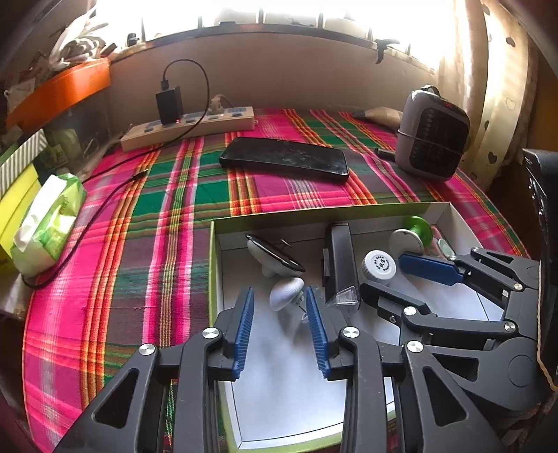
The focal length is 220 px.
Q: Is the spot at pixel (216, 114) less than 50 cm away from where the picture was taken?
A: Yes
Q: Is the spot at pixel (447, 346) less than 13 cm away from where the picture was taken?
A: Yes
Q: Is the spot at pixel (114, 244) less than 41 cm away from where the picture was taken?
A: Yes
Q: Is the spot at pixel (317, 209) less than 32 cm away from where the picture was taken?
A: Yes
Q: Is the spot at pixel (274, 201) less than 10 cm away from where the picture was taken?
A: No
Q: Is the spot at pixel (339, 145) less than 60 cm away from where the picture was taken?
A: Yes
